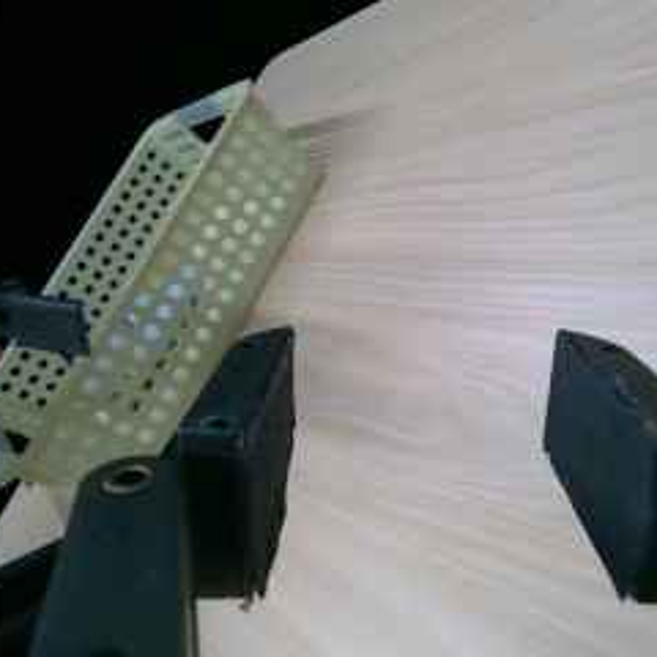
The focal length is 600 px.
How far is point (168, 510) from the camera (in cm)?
6.2
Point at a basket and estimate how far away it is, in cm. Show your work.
Pixel: (173, 253)
Endpoints: (33, 480), (266, 113)
Span in the image = √((266 - 33)² + (480 - 113)²) = 435 px
True span ≈ 27.0 cm
Depth = focal length × true span / span in the image = 600 × 27.0 / 435 = 37.2 cm
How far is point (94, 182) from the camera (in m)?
0.962
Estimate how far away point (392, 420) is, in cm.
26.9
